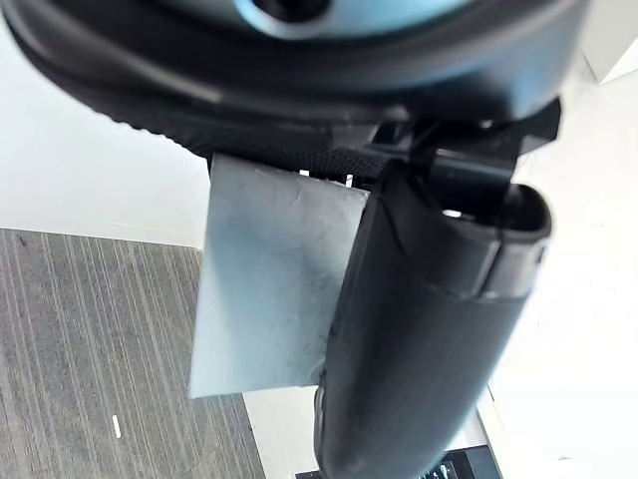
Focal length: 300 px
A string stretched from point (349, 22) to point (195, 431) would measure 985 mm.
The distance from the camera to point (62, 266) is 700 mm.
From the lens, point (487, 81) is about 47 mm away.
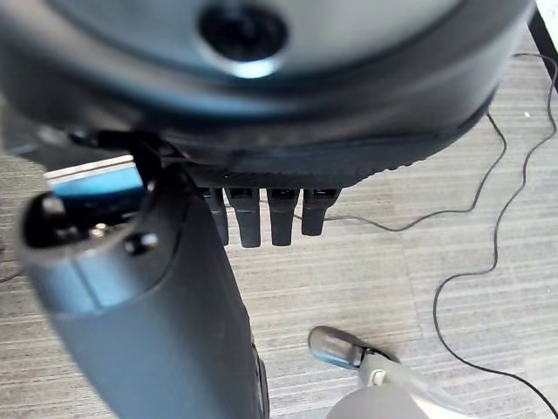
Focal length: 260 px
A string stretched from point (318, 386) to point (316, 54) would measure 643 mm.
The distance from the camera to point (318, 386) is 556 mm.
From the lens, point (512, 257) is about 674 mm away.
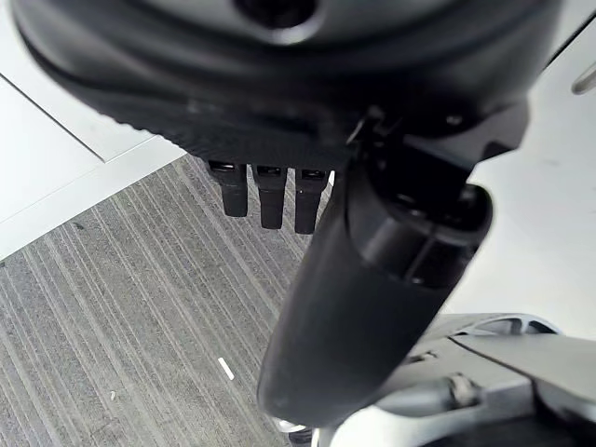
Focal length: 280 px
A string stretched from point (306, 381) to point (8, 170) would measure 611 mm.
The distance from the camera to point (17, 326) is 585 mm.
From the lens, point (169, 378) is about 579 mm away.
